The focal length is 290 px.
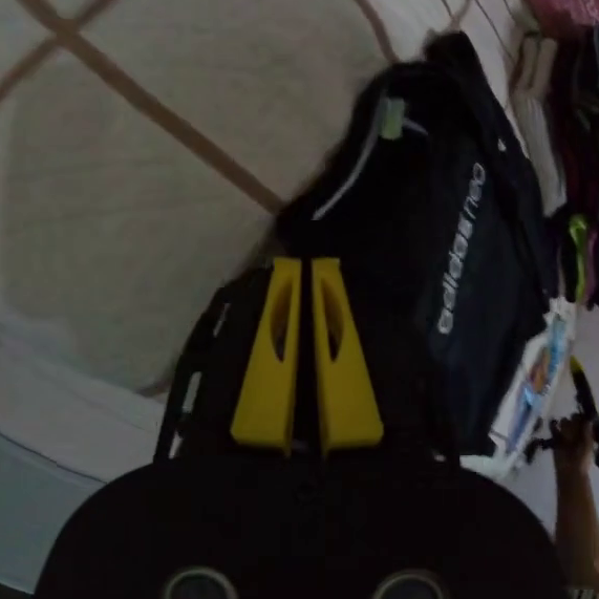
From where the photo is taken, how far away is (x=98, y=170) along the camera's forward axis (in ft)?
0.418

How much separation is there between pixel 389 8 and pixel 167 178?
0.287 m

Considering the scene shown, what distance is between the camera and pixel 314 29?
0.539 ft

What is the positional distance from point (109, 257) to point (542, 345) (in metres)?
1.303

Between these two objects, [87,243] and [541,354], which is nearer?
[87,243]

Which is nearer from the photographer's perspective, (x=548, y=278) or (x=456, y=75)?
(x=456, y=75)

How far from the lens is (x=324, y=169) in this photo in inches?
8.14

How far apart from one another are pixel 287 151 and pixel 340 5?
0.152 meters

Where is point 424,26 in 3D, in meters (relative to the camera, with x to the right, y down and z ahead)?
(0.151, -0.315, 0.229)

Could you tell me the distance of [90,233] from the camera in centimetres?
13.6

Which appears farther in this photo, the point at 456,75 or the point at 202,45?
the point at 456,75

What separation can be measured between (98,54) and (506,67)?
69.4cm

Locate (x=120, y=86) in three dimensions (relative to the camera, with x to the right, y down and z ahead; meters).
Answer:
(-0.102, -0.116, 0.117)

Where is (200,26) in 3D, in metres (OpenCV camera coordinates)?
(-0.062, -0.167, 0.125)

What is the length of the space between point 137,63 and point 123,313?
0.148m

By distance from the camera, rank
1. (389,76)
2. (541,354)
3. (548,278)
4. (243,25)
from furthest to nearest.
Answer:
1. (541,354)
2. (548,278)
3. (389,76)
4. (243,25)

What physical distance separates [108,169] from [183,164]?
44 mm

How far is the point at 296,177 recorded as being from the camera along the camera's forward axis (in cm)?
19.6

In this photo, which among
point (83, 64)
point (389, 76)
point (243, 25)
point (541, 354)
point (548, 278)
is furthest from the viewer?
point (541, 354)

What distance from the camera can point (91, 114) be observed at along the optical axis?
0.376 ft

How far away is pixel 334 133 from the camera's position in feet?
0.665

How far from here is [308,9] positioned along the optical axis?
0.510 feet

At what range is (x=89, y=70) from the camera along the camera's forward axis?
4.09 inches
